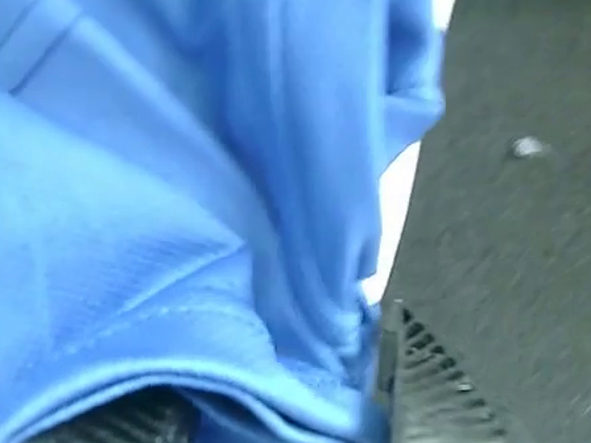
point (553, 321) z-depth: 19.7 centimeters
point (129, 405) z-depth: 9.5 centimeters
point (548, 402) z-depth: 19.5 centimeters
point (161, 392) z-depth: 10.0 centimeters
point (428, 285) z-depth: 18.7 centimeters
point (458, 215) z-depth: 19.0 centimeters
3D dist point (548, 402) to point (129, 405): 14.8 centimeters
